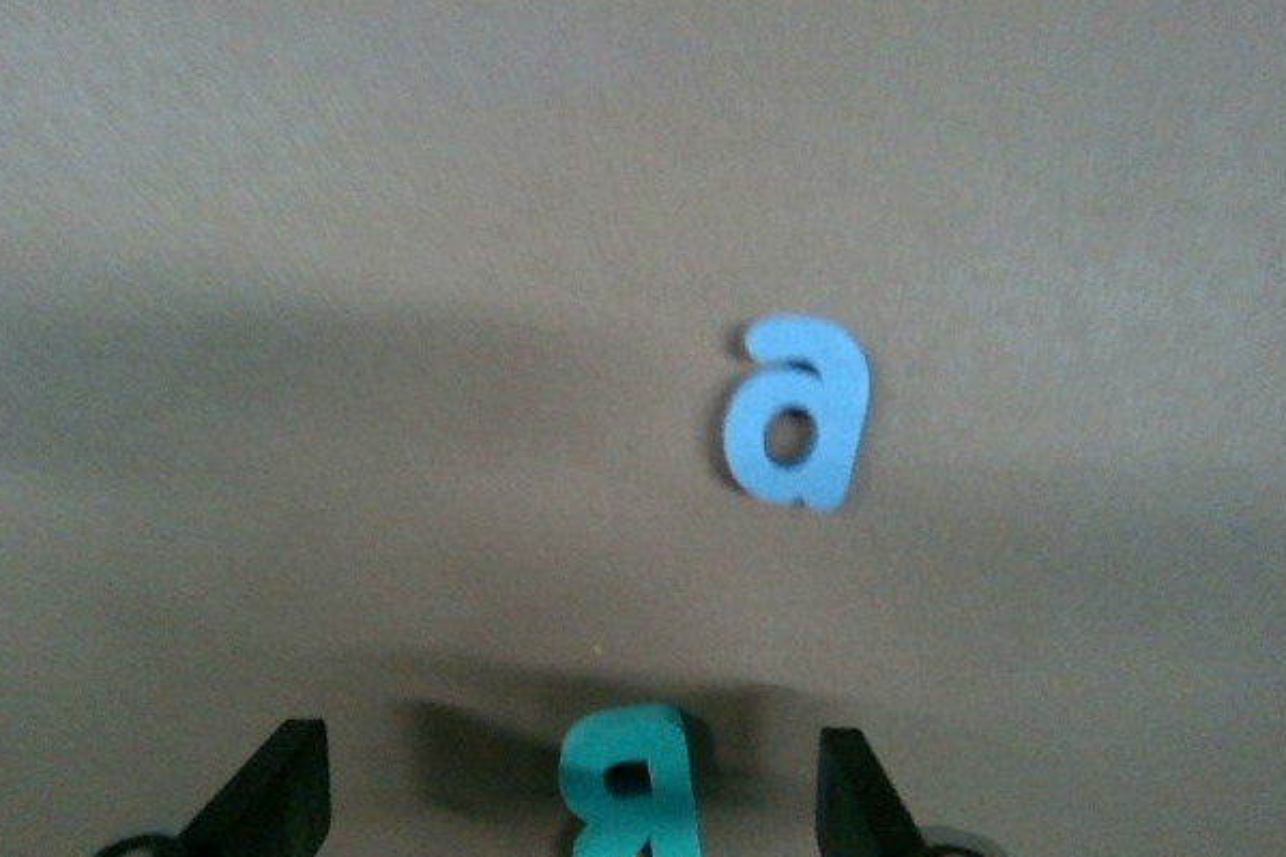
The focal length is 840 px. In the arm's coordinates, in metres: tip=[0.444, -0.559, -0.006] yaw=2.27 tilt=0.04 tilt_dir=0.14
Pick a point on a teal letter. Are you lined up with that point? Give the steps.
Teal letter: at (627, 817)
Where the gripper would land: (574, 766)
Error right in the image ≈ 0.011 m
Error up in the image ≈ -0.008 m
Image right, in the arm's axes = (cos(yaw), sin(yaw)) = (cos(2.27), sin(2.27)) = (-0.644, 0.765)
Image up, in the arm's axes = (-sin(yaw), cos(yaw)) = (-0.765, -0.644)
Move = error right × image right + error up × image up = 0.011 × (-0.644, 0.765) + (-0.008) × (-0.765, -0.644) = (-0.001, 0.014) m
New position = tip + move = (0.444, -0.559) + (-0.001, 0.014) = (0.443, -0.545) m
Length of the move = √((-0.001)² + 0.014²) = 0.014 m
Lined up (within 0.02 m)? 0.014 < 0.02, so yes
